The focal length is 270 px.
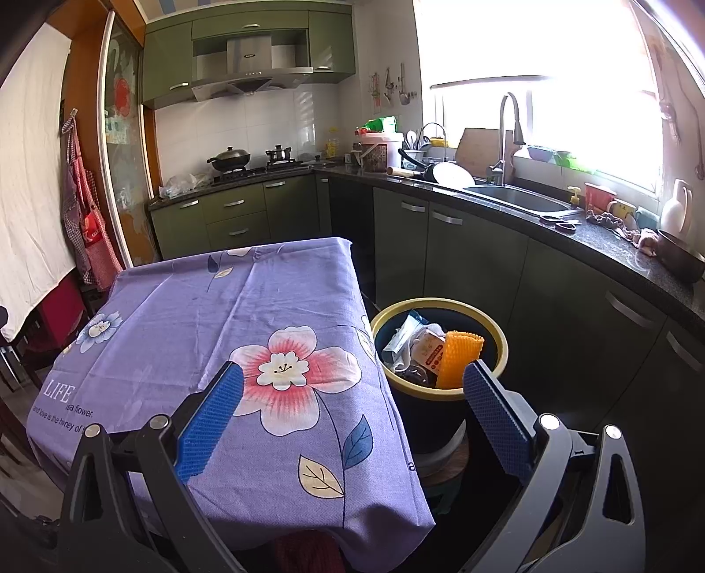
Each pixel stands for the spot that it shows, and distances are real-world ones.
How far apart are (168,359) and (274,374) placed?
6.80 inches

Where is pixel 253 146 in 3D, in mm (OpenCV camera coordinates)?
(-845, -1263, 2022)

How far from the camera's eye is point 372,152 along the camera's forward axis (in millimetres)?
1203

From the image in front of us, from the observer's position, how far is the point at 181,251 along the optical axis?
1.710 m

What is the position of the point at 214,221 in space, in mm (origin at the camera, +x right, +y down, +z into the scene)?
(-971, -498, 1728)

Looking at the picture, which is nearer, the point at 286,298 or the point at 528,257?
the point at 286,298

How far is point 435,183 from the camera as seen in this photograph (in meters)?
0.992

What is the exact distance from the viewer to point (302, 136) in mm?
2157

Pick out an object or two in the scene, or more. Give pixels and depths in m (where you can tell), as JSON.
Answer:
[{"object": "white carton", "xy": [429, 350], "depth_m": 0.407}, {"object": "black counter", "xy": [551, 229], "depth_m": 0.476}, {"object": "orange foam net", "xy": [458, 359]}, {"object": "sink", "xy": [520, 198], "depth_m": 0.881}]

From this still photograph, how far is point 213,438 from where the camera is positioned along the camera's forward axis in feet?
0.257

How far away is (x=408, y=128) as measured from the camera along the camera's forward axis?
1575 mm

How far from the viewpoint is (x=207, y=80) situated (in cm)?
127.3

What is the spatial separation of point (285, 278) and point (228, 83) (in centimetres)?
193.9

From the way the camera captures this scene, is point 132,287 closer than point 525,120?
Yes

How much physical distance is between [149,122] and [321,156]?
1571 millimetres

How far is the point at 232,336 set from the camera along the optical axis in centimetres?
36.4

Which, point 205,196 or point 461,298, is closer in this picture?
point 461,298

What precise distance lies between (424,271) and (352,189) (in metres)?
0.660
